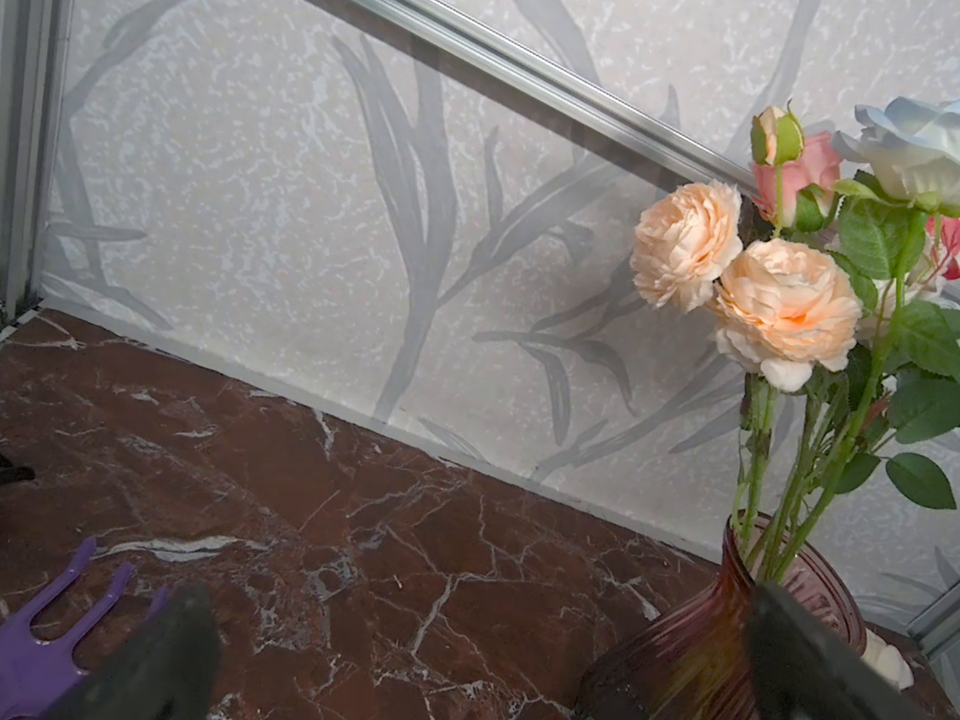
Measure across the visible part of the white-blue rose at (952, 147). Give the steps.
Physical size ~ 5.7 cm
Edge pixels: (950, 102), (956, 216)
Apparent size = sqrt((956 - 950)**2 + (216 - 102)**2) = 114 px
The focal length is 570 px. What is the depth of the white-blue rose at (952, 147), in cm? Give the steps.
Depth = focal length * physical size / apparent size = 570 * 5.7 / 114 = 28.5 cm
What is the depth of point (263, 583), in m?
0.446
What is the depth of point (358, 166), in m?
0.547
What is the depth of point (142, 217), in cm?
56.6
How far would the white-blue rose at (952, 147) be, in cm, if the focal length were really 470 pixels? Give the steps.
Depth = focal length * physical size / apparent size = 470 * 5.7 / 114 = 23.5 cm
